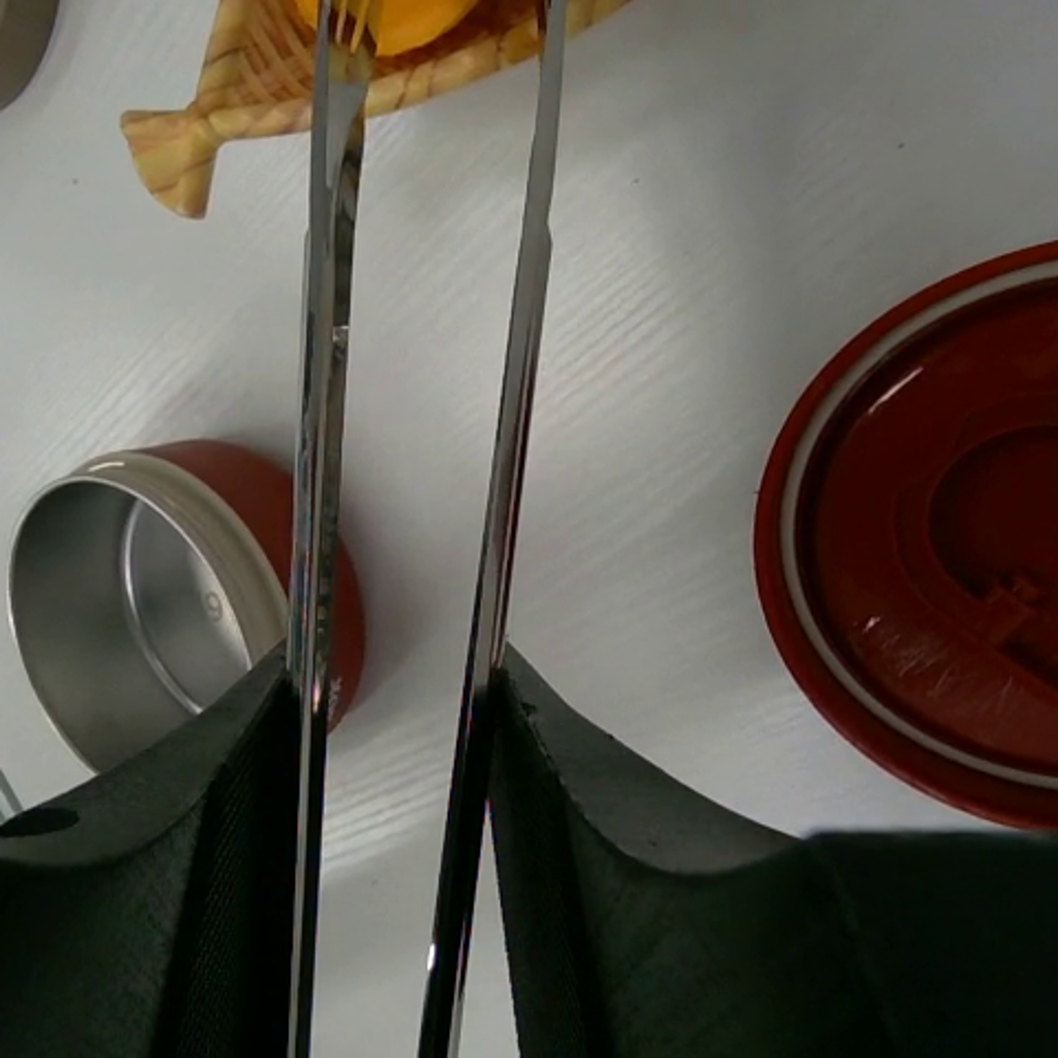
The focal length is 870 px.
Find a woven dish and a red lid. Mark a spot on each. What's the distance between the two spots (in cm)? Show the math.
Woven dish: at (258, 67), depth ≈ 19.6 cm
Red lid: at (937, 512), depth ≈ 17.8 cm
Difference in the image plane ≈ 17.7 cm
Depth difference = 19.6 − 17.8 = 1.8 cm
Distance = √(difference in the image plane² + depth difference²) = √(17.7² + 1.8²) = 17.8 cm
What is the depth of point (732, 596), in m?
0.21
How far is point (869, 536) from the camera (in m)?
0.18
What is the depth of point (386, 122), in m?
0.23
